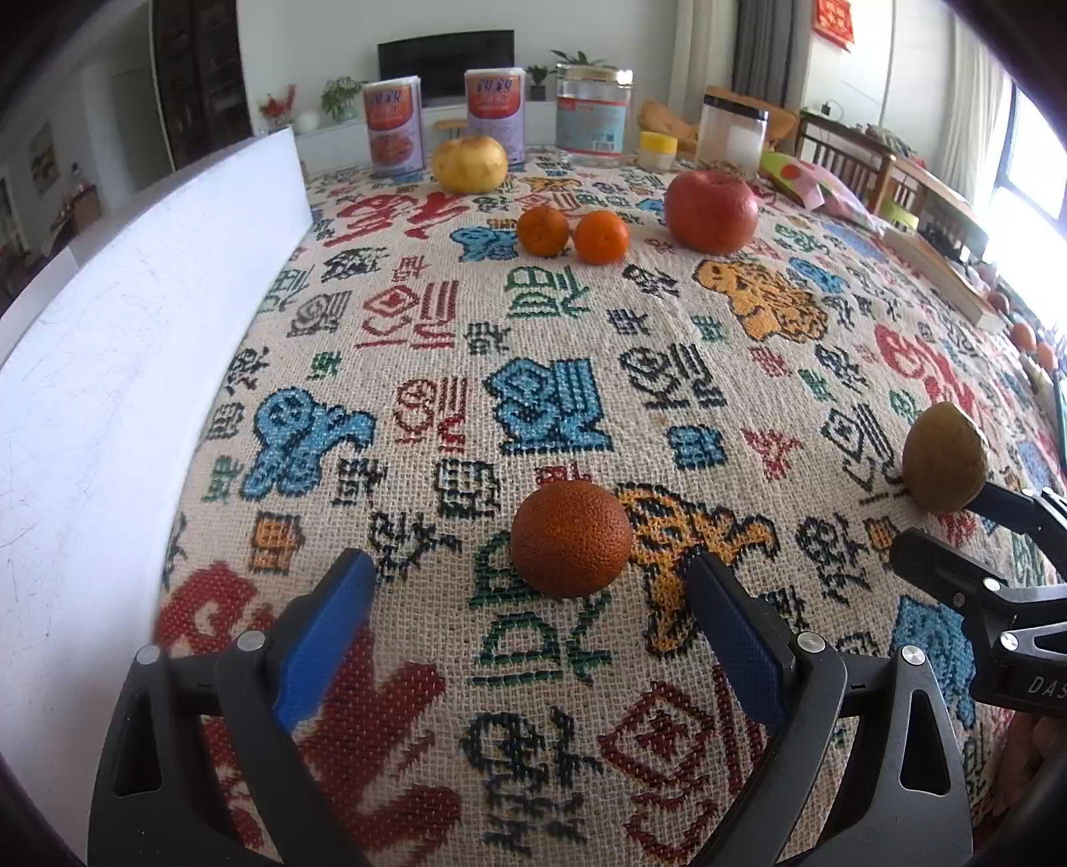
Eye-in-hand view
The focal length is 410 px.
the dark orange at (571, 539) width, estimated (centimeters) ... 3.1
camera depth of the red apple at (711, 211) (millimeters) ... 211
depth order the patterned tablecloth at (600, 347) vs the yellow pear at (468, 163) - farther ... yellow pear
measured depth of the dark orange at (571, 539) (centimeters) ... 9.4
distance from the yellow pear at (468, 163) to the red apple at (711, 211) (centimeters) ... 19.6
